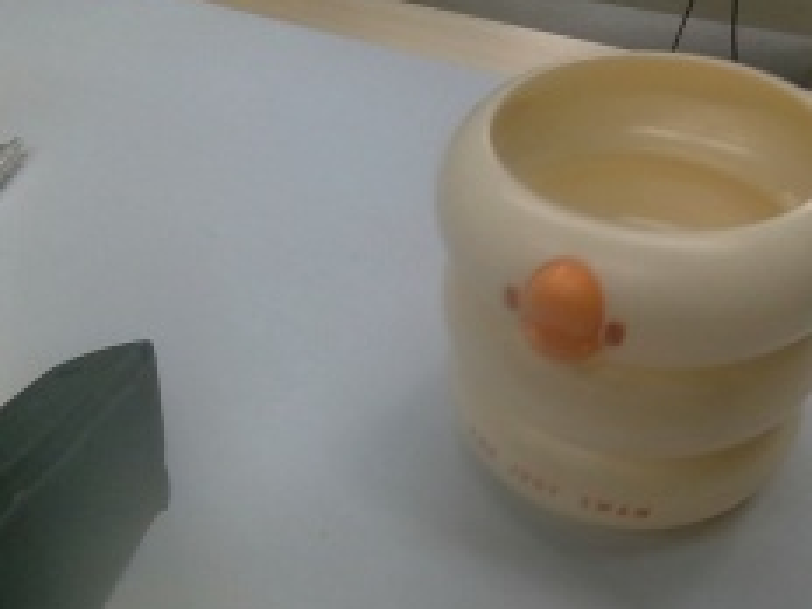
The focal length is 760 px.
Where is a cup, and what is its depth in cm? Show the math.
Location: (631, 138)
Opposite edges: (661, 54), (661, 526)
Apparent size = 526 - 54 = 472 px
Real size ≈ 12.5 cm
Depth = focal length · real size / apparent size = 760 · 12.5 / 472 = 20.1 cm
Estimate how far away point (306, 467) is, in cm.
23.3
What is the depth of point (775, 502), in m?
0.213
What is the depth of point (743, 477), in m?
0.197
